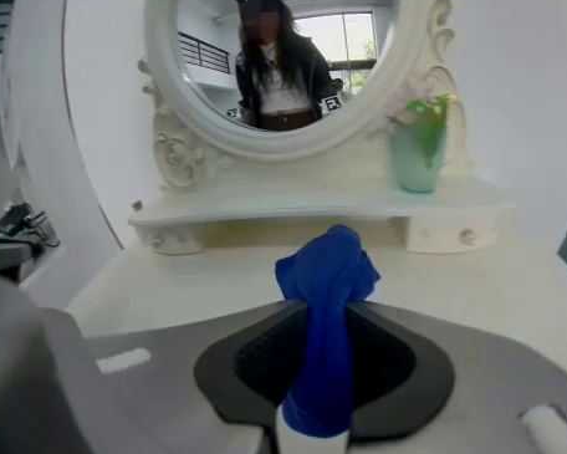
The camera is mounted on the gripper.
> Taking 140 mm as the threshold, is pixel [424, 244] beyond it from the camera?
Yes
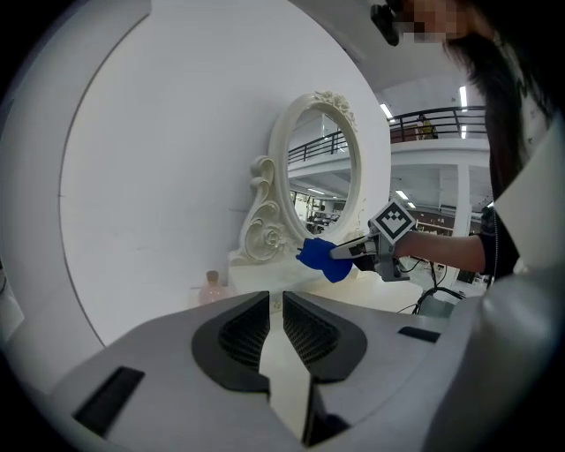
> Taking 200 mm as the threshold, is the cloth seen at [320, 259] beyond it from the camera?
Yes
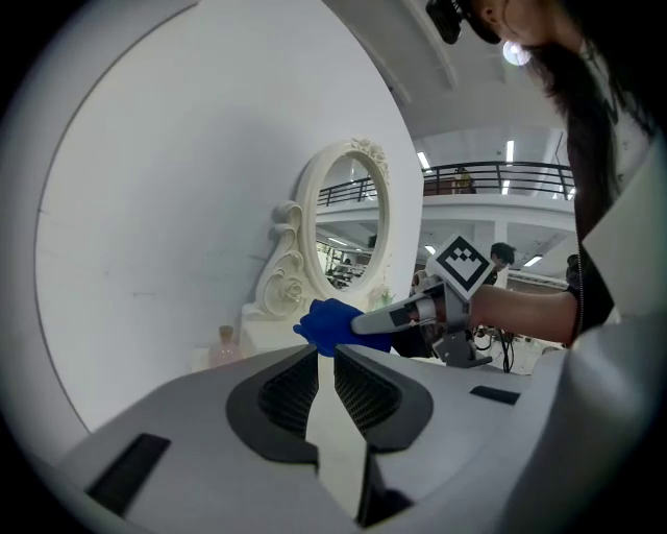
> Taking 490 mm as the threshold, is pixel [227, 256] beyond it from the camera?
No
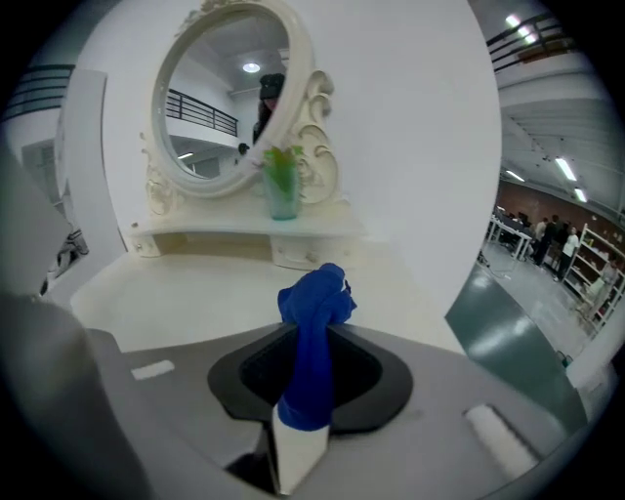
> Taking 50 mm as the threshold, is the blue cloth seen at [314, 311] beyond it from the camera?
Yes
